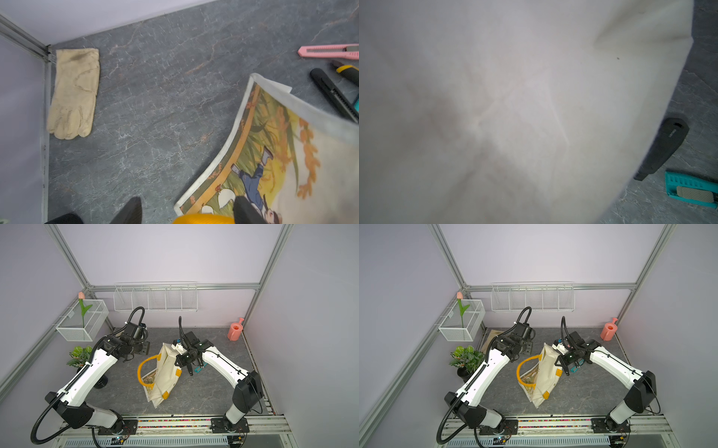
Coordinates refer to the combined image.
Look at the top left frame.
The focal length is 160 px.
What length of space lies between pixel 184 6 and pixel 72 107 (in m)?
0.423

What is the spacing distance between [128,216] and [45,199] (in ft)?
1.570

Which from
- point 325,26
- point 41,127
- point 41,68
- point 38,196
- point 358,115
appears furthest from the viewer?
point 41,68

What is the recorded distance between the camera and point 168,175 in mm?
367

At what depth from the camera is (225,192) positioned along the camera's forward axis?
331mm

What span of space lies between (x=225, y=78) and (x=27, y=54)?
1.961 ft

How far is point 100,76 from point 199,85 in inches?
11.34

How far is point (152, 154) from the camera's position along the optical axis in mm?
385

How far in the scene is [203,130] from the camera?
1.244 ft

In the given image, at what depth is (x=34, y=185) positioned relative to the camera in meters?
0.429

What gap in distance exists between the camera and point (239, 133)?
354 mm

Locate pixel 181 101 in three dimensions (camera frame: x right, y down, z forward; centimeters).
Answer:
(0.6, -2.5, 40.6)

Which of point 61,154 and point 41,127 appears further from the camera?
point 41,127

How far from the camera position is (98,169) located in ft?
1.301

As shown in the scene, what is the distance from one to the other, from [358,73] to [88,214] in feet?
2.277

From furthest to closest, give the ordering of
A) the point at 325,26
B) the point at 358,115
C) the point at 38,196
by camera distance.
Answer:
the point at 38,196, the point at 325,26, the point at 358,115

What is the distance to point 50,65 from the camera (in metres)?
0.512

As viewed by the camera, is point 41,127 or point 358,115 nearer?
point 358,115

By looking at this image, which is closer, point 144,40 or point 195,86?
point 195,86

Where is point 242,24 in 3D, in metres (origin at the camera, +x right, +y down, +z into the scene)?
(0.173, -0.223, 0.432)

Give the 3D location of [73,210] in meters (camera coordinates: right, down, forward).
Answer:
(-0.259, 0.227, 0.382)

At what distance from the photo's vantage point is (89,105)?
0.432 metres

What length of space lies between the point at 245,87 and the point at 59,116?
19.65 inches
